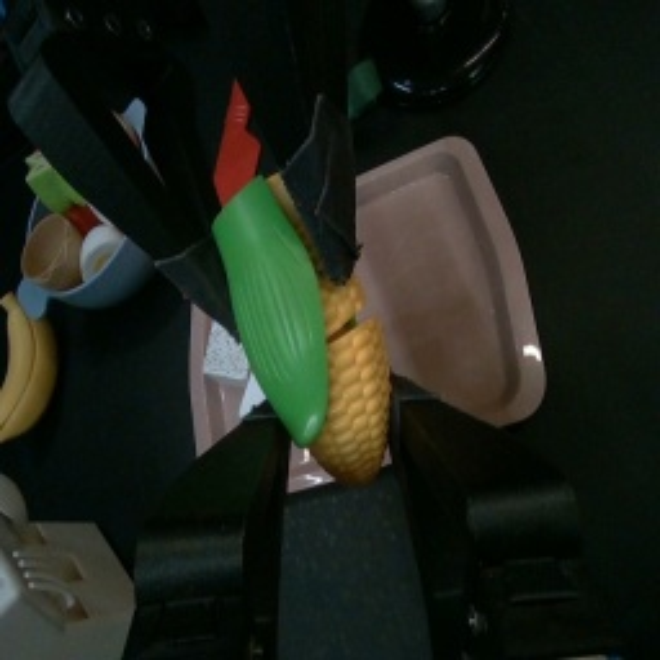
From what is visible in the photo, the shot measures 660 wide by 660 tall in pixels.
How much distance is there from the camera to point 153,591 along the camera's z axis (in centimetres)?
6.9

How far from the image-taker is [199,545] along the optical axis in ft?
0.231

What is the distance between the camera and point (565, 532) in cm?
7.2

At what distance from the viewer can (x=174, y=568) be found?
0.228 ft

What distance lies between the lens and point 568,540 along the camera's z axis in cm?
7.2

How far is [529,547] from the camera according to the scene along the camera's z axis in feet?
0.236

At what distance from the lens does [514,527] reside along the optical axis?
0.236ft
